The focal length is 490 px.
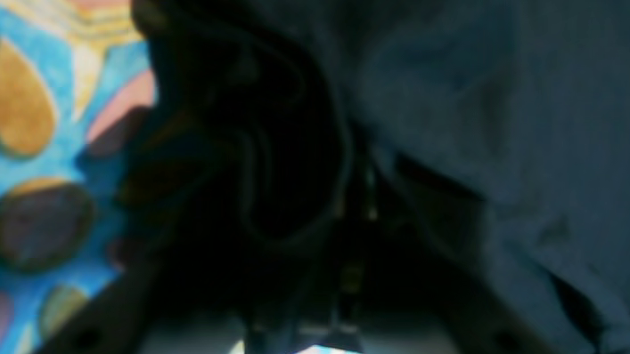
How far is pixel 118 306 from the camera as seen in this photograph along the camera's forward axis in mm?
68

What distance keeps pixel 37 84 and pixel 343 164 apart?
0.054 m

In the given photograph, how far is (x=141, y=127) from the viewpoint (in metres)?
0.086

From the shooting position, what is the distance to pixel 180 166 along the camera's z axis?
3.58 inches

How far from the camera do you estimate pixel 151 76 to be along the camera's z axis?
83 millimetres

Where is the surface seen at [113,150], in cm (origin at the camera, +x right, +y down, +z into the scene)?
(-3.6, -0.5, 8.6)

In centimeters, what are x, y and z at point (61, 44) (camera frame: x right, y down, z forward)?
(-3.9, -2.0, 7.5)

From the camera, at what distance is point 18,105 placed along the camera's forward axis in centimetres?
7.3

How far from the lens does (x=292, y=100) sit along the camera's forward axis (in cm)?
9.4

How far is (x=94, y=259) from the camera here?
89 millimetres

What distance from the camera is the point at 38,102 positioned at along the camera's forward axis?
75 millimetres

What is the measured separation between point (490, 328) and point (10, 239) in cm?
7.5

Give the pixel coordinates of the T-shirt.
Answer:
(486,38)

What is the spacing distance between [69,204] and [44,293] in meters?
0.017
